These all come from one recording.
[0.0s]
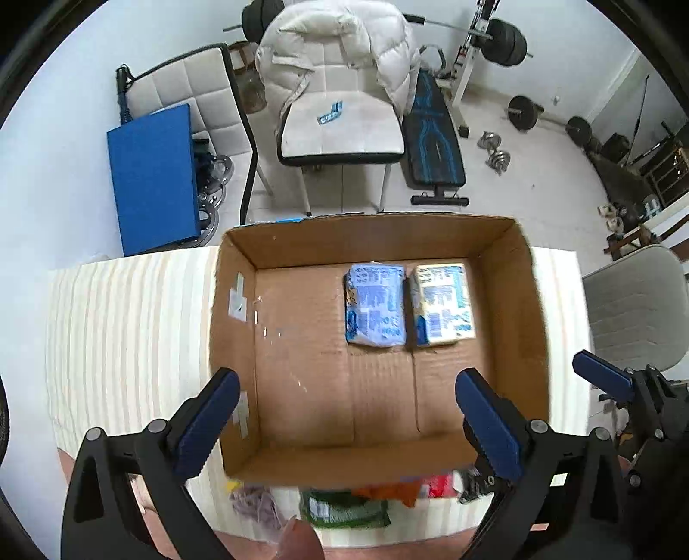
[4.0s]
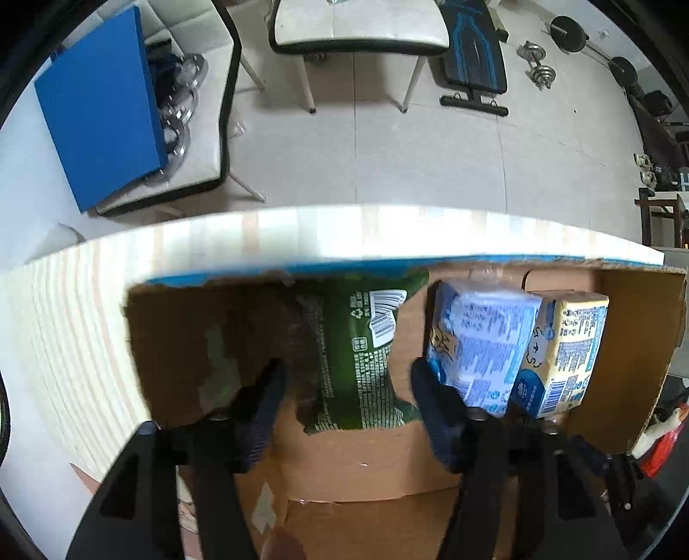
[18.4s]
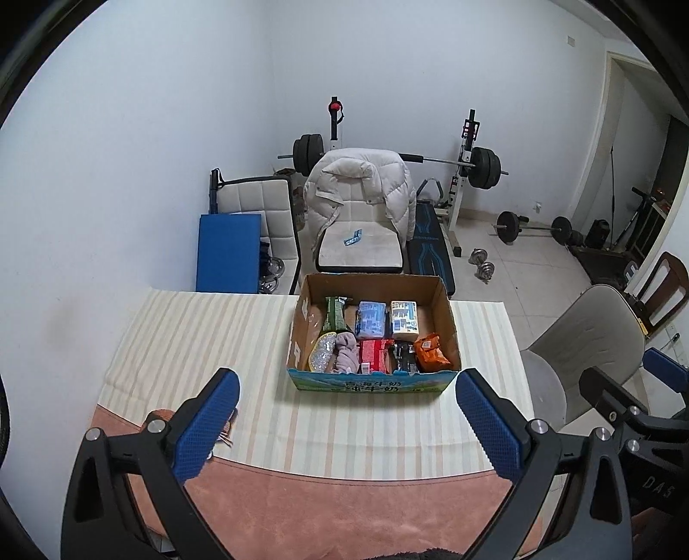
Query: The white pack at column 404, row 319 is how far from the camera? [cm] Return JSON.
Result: {"estimate_cm": 56.6}
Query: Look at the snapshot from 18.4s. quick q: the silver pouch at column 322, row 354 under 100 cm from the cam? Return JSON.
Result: {"estimate": true}
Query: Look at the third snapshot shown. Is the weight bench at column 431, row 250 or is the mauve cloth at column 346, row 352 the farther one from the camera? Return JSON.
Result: {"estimate": "weight bench"}
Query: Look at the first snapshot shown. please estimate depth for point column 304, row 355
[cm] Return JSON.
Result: {"estimate_cm": 30.8}
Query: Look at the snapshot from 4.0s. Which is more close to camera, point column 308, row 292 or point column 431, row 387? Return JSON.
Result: {"estimate": "point column 431, row 387"}
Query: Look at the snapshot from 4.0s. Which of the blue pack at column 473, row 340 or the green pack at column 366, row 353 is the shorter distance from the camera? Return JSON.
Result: {"estimate": "green pack"}
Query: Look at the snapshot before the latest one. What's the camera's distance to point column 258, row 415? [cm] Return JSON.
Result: {"estimate_cm": 7.9}
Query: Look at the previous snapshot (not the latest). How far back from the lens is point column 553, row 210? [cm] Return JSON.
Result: {"estimate_cm": 79.0}
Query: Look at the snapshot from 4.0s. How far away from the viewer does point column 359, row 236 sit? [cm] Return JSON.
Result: {"estimate_cm": 16.0}
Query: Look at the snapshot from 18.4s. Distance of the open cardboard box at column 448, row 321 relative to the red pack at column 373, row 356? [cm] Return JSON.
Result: {"estimate_cm": 17.0}
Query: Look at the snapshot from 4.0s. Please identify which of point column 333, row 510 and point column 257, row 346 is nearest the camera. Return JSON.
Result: {"estimate": "point column 257, row 346"}
